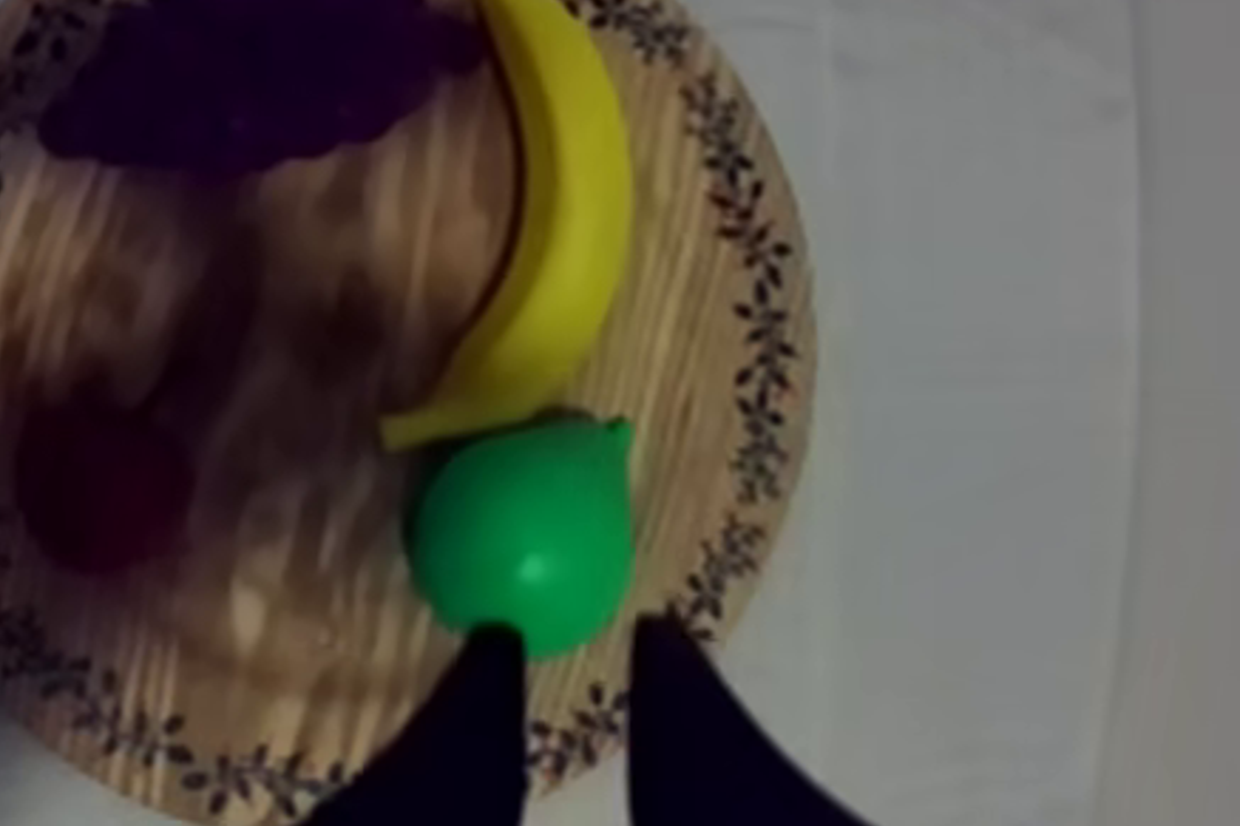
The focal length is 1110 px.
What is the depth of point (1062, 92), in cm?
44.2
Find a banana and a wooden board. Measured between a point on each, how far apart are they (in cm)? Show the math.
Banana: pixel (526, 344), depth ≈ 31.3 cm
Wooden board: pixel (222, 674), depth ≈ 30.9 cm
Offset across the image ≈ 13.3 cm
Depth offset = 31.3 − 30.9 = 0.4 cm
Straight-line distance = √(offset across the image² + depth offset²) = √(13.3² + 0.4²) = 13.3 cm
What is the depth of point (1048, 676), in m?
0.482
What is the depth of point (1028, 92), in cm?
43.2
